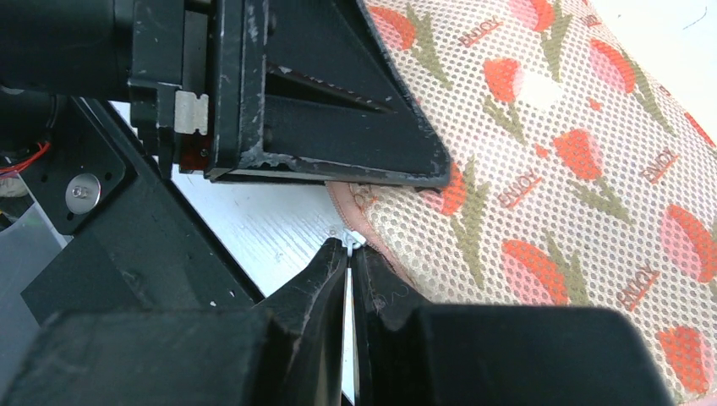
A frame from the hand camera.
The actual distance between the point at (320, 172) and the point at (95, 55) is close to 67 millimetres.
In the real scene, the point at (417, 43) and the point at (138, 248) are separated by 225 millimetres, point to point.
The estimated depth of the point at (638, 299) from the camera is 141 millimetres.
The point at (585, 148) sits 154 millimetres from the camera.
